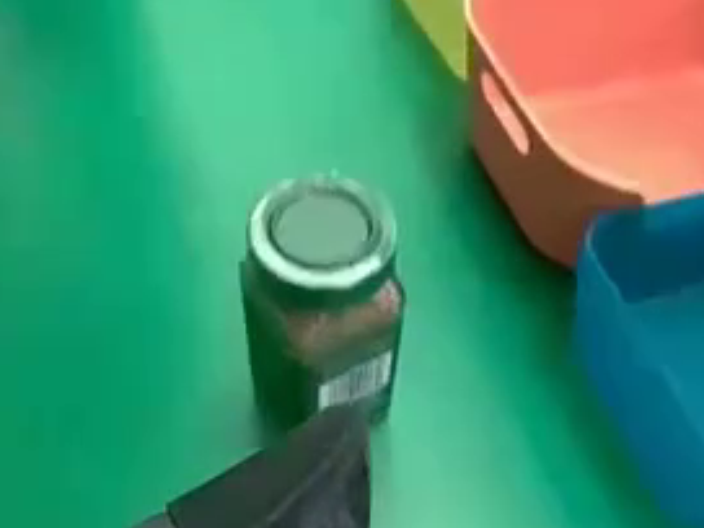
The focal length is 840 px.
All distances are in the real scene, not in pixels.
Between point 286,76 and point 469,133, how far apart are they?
0.11 m

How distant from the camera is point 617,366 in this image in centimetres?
32.0

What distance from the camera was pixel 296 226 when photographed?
26.2 centimetres

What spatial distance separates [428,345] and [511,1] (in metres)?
0.17

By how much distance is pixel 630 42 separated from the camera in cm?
45.0

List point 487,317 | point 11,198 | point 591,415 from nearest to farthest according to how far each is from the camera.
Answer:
point 591,415 < point 487,317 < point 11,198

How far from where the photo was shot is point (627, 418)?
32.3 cm

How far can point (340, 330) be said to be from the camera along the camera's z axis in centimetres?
26.8

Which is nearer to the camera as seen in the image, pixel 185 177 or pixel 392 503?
pixel 392 503

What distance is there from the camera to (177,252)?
39.1 centimetres

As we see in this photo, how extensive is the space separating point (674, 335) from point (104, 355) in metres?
0.24

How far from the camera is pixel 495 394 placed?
0.35m

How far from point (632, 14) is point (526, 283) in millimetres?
167

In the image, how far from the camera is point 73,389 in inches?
13.67

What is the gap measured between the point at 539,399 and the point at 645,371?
0.06 m

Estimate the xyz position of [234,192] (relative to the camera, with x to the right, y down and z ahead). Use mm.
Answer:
(-52, -33, 414)

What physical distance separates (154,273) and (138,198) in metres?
0.04

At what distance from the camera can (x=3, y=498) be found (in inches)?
12.59

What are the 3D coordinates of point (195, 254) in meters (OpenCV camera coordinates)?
(-0.066, -0.004, 0.390)

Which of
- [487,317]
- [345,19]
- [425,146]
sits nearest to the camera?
[487,317]

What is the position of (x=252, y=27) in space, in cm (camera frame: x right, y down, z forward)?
(-5.2, -13.2, 49.4)

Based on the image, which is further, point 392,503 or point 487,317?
point 487,317

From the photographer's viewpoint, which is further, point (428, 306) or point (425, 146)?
point (425, 146)
